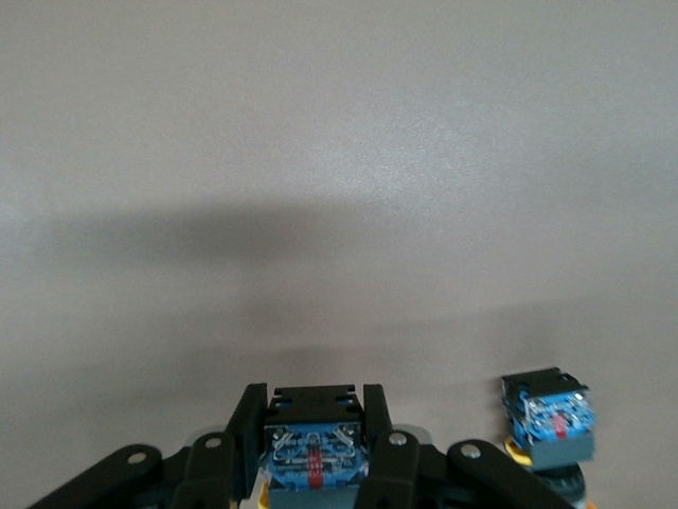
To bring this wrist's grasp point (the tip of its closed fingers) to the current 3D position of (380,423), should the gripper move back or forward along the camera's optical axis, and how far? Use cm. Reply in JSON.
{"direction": "back", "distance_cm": 3.6}

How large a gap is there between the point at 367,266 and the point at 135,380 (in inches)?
5.30

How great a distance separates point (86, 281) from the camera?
0.673 ft

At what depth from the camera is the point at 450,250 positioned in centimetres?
20.9

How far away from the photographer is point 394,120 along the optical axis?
0.20m

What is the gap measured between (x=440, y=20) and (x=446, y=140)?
0.184 feet

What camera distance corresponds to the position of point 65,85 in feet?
0.63

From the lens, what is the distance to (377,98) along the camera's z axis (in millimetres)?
198

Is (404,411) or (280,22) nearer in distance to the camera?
(280,22)

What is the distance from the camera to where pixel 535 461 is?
7.76 inches

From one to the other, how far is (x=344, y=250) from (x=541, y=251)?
10.2cm

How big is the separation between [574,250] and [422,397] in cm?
11.1

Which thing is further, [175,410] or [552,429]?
[175,410]

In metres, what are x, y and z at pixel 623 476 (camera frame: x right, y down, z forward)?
(0.160, 0.125, 0.230)

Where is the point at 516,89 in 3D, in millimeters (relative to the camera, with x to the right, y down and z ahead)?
(86, -82, 200)

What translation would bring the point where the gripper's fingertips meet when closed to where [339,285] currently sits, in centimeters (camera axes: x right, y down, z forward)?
(1.0, -4.5, 4.6)

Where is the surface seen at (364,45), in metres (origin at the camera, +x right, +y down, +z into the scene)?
(0.011, -0.101, 0.195)

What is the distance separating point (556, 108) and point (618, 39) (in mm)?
43

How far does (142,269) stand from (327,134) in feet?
0.38

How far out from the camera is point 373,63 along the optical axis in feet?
0.64

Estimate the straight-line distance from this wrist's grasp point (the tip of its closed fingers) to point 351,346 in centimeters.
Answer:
5.4

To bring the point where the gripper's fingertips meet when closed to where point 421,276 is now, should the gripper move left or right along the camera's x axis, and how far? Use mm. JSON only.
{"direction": "right", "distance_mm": 52}

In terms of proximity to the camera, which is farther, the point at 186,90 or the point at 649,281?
the point at 649,281

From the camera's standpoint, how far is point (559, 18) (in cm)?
19.6

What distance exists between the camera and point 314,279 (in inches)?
8.23
